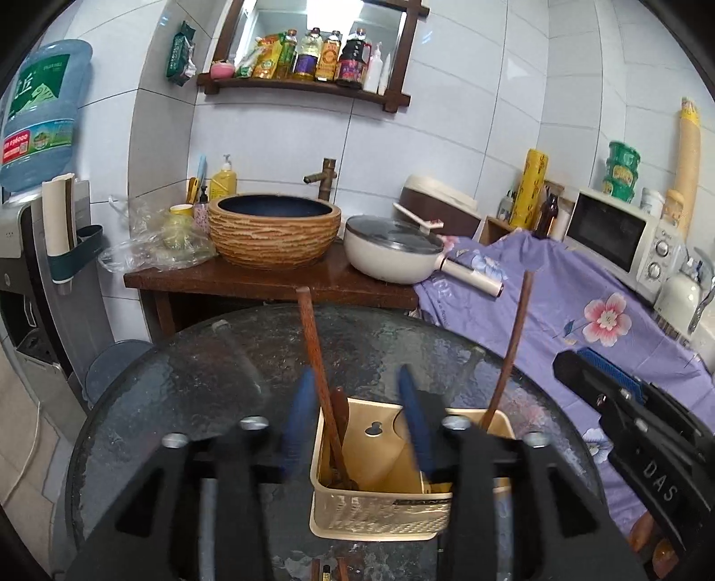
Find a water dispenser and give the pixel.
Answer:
[31, 224]

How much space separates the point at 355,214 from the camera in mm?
1035

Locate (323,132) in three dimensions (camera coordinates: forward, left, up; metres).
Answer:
(0.851, 0.122, 0.606)

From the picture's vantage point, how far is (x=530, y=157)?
853mm

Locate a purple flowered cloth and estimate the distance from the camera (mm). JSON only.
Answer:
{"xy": [581, 313], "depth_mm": 613}

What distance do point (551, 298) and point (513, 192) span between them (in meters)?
0.59

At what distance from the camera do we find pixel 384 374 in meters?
0.43

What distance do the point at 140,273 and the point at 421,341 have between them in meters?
0.70

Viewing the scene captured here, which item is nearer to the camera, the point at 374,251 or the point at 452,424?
the point at 452,424

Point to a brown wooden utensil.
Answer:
(319, 358)

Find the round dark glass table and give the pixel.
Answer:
(214, 385)

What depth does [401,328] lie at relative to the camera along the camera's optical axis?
0.57 metres

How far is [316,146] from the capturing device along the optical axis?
87.4 centimetres

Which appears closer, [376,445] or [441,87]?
[376,445]

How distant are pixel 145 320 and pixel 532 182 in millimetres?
1485

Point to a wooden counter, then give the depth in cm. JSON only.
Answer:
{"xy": [268, 282], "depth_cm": 62.2}

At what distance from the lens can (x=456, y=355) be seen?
51.2cm

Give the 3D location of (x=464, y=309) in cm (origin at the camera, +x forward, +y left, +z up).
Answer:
(69.7, -28.8, -2.3)

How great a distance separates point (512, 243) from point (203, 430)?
1.08m

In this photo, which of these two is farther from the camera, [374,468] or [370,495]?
[374,468]

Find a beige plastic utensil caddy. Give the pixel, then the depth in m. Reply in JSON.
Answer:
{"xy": [380, 505], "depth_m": 0.129}

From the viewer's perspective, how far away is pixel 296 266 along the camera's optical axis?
27.42 inches

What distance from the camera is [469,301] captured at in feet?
2.28
